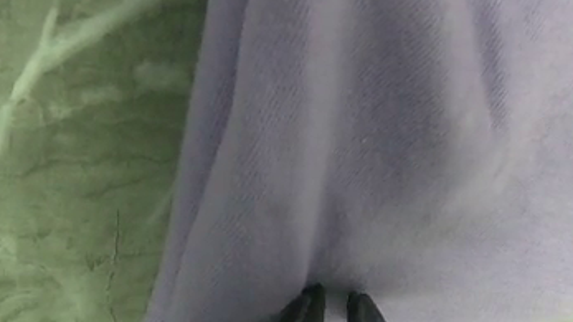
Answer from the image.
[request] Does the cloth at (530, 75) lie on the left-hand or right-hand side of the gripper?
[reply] right
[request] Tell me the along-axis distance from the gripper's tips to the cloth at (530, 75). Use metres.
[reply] 0.013 m
